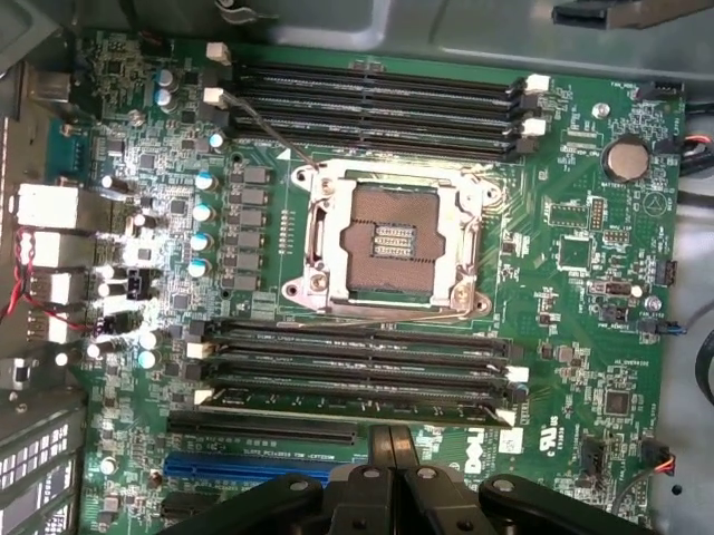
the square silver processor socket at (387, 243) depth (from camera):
21.7 centimetres
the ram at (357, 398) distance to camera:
21.4 centimetres
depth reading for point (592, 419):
22.2 centimetres
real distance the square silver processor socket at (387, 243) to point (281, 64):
10.1 centimetres
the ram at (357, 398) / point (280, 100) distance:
15.1 centimetres
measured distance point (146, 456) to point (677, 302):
28.4 centimetres
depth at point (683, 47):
19.0 centimetres
